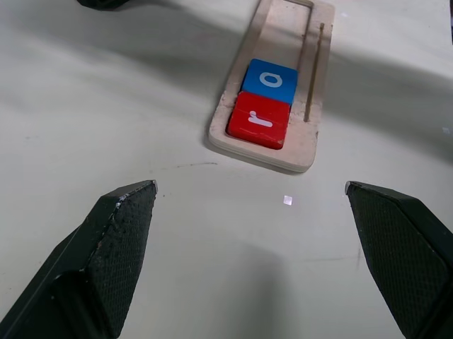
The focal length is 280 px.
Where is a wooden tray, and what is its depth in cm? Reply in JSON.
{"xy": [284, 32], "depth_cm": 22.0}
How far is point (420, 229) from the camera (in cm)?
6.6
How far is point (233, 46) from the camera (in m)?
0.208
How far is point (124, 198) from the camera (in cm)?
7.6
